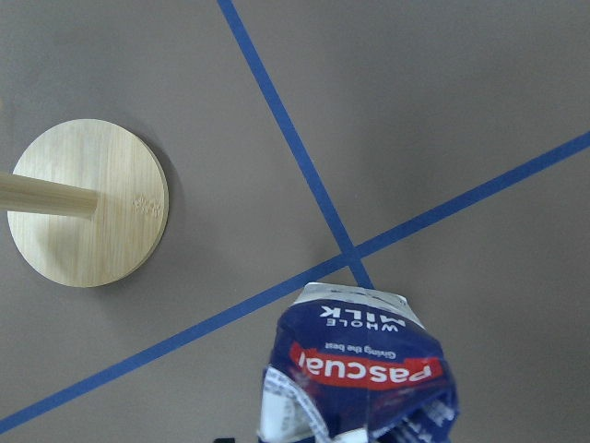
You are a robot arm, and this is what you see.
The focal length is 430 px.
Is the spot at (421, 98) less than 10 cm out from the lens? Reply YES or NO.

NO

Is the spot at (386, 211) less than 80 cm out from the lens? Reply YES or NO.

YES

Is the spot at (490, 300) less than 40 cm out from the lens? Reply YES or NO.

YES

Is the spot at (533, 379) less than 60 cm out from the lens? Reply YES or NO.

YES

Is the spot at (527, 187) less than 50 cm out from the lens? Reply YES or NO.

YES

Is the spot at (456, 228) less than 20 cm out from the lens? Reply YES or NO.

NO

Tell me the distance from the viewpoint to the spot at (230, 260). I need it in centimeters.

32.8 cm

